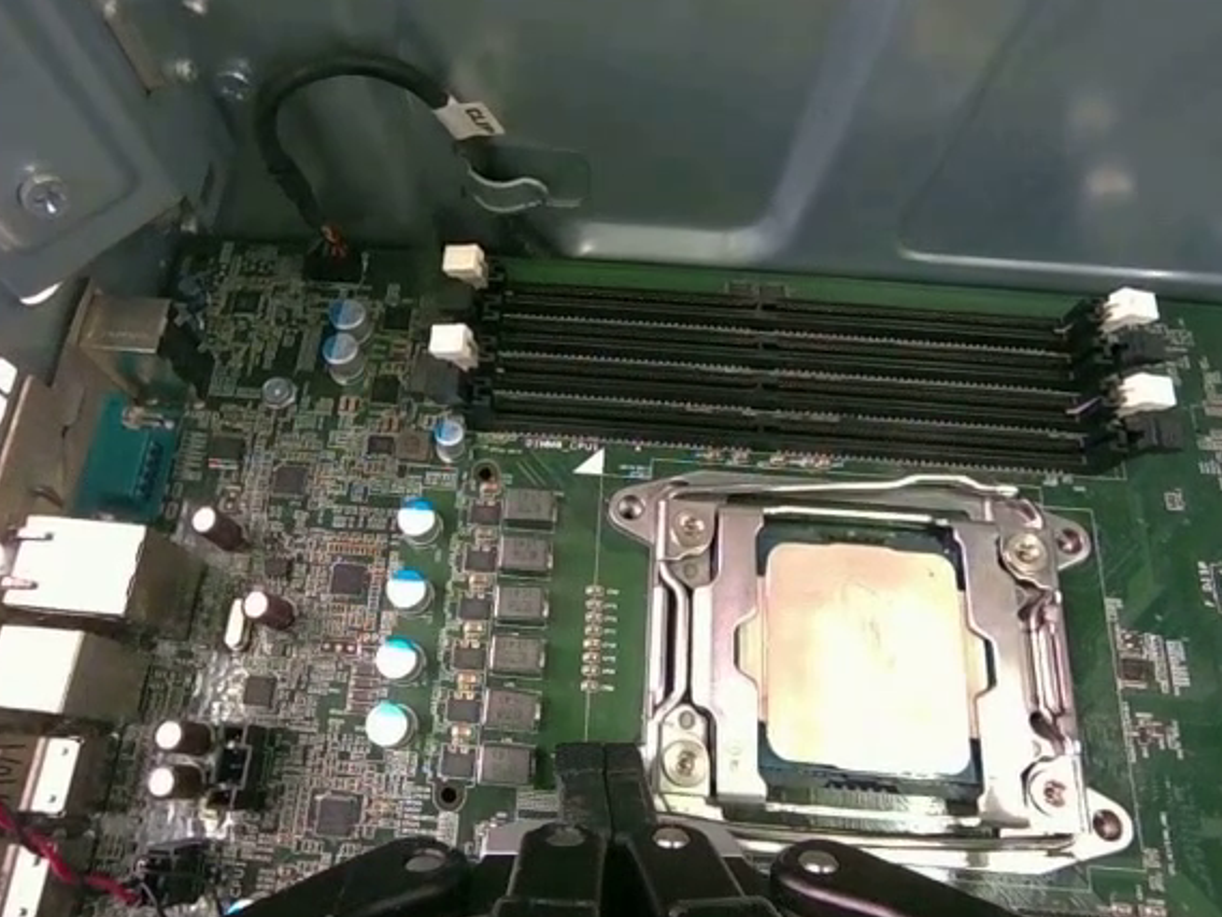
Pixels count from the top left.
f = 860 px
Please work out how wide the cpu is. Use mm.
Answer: Maybe 46 mm.
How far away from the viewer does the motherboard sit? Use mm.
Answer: 174 mm from the camera.
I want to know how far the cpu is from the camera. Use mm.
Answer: I'd say 166 mm.
